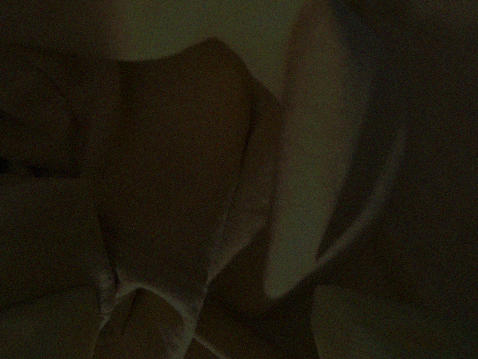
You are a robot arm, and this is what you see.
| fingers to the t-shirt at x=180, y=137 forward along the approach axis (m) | 0.033 |
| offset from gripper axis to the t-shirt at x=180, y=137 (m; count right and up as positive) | (-0.007, +0.035) |
